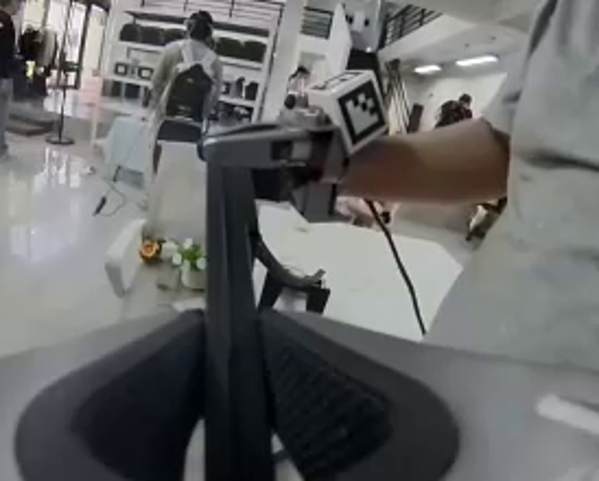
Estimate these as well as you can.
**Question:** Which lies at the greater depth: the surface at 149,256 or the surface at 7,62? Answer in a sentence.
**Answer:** Of the pair the surface at 149,256 and the surface at 7,62, the one farther out is the surface at 7,62.

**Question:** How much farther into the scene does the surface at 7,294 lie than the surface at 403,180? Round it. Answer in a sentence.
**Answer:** Relative to the surface at 403,180, the surface at 7,294 is further back by 0.9m.

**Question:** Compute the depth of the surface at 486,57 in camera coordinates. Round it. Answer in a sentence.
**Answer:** Along the camera's viewing axis, the surface at 486,57 is 4.5m out.

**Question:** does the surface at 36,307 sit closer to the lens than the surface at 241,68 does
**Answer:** yes

